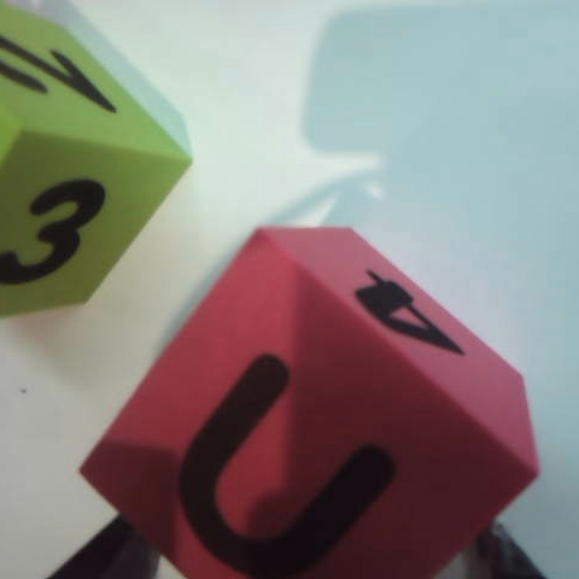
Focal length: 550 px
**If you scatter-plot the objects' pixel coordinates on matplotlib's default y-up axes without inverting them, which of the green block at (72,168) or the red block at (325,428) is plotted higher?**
The red block.

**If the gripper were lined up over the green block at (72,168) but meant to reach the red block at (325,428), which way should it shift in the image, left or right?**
Right.

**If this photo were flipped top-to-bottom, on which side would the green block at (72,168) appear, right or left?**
Left.

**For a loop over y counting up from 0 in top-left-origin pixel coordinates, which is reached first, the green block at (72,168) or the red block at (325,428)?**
The green block.

